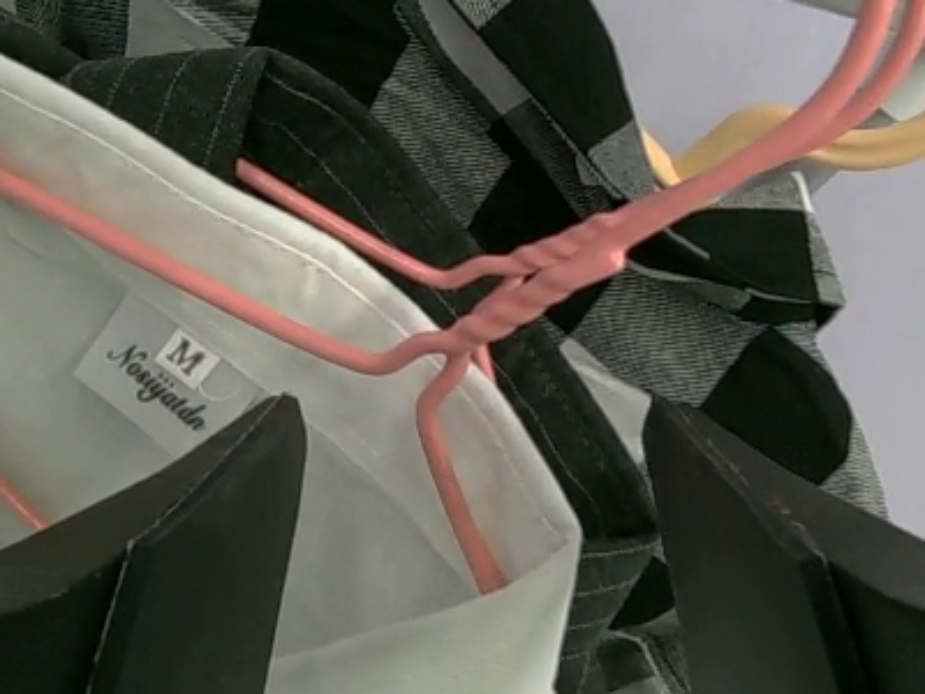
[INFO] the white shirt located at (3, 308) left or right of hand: left
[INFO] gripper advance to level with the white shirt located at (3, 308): 4.4 centimeters
